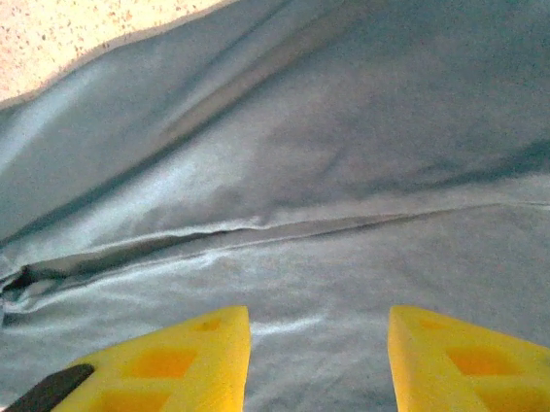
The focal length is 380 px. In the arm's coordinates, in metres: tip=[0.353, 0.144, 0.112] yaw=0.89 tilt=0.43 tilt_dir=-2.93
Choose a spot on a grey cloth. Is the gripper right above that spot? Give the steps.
Grey cloth: at (385, 130)
Going straight down, the gripper lands at: (386, 215)
Error right in the image ≈ -0.001 m
Error up in the image ≈ 0.041 m
Image right, in the arm's axes = (cos(yaw), sin(yaw)) = (cos(0.89), sin(0.89)) = (0.629, 0.777)
Image up, in the arm's axes = (-sin(yaw), cos(yaw)) = (-0.777, 0.629)
Move = error right × image right + error up × image up = -0.001 × (0.629, 0.777) + 0.041 × (-0.777, 0.629) = (-0.032, 0.025) m
Target = tip + move = (0.353, 0.144) + (-0.032, 0.025) = (0.321, 0.169) m
Distance to move = √((-0.032)² + 0.025²) = 0.041 m
Lined up (within 0.02 m)? 0.041 ≥ 0.02, so no
